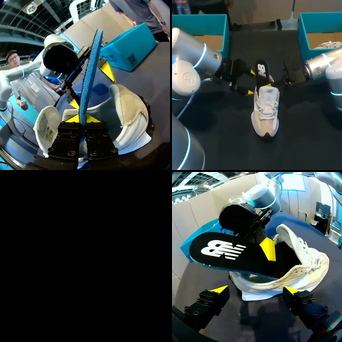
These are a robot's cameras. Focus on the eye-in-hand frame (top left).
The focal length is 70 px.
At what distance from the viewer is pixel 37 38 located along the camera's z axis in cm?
392.5

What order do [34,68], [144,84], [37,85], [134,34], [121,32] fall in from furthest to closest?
[121,32]
[37,85]
[34,68]
[134,34]
[144,84]

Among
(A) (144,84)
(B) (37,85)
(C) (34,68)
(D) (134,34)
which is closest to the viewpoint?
(A) (144,84)

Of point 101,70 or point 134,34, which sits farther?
point 134,34

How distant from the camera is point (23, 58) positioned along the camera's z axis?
13.804 feet

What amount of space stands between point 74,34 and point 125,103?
2.07 m

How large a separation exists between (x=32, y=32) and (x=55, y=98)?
17.364 ft

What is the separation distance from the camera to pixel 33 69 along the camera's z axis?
21.17 inches

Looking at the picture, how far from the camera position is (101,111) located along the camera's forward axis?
0.12 meters

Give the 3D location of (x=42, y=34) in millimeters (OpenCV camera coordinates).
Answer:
(-3089, -3834, 3949)

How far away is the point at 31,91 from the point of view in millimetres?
663

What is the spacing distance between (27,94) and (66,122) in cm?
81.6

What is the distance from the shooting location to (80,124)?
85 millimetres

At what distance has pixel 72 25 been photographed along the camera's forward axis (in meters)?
1.52

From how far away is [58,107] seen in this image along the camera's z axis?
638 millimetres

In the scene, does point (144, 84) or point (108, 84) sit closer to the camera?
point (144, 84)

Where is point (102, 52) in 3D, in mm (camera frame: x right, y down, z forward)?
(112, -202, 426)

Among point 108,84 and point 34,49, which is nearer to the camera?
point 108,84

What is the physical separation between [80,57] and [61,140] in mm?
165

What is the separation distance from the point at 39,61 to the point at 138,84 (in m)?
0.74

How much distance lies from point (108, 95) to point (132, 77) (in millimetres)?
119

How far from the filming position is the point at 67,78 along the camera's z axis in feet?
0.66

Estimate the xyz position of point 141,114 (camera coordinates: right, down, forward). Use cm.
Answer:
(8.1, 4.2, 7.7)
